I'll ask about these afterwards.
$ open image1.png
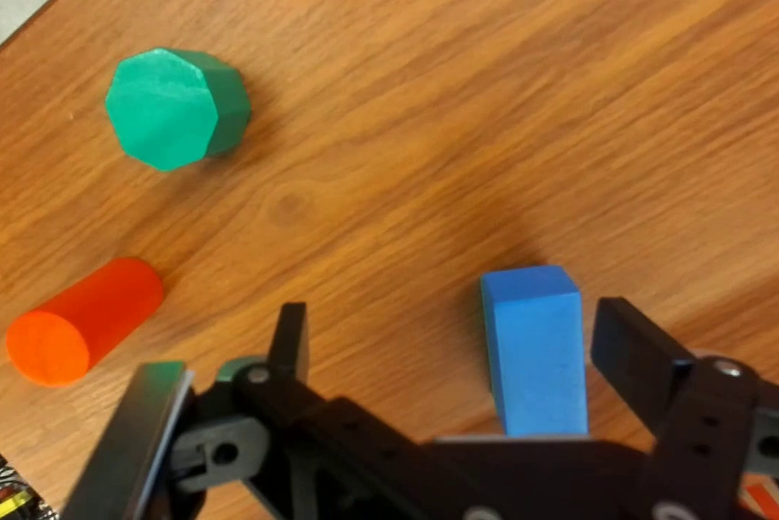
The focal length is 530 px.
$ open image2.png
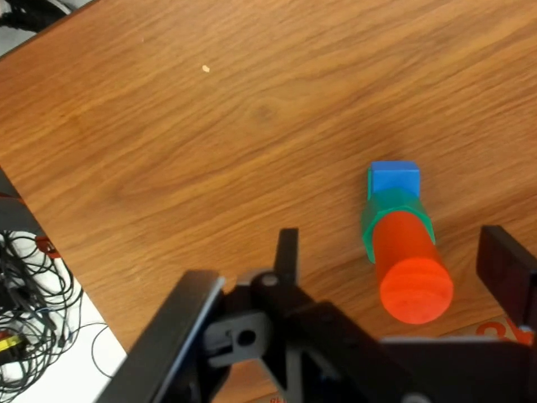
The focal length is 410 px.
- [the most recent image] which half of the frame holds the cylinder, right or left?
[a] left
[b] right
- [b]
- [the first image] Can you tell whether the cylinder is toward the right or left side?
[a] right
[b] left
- [b]
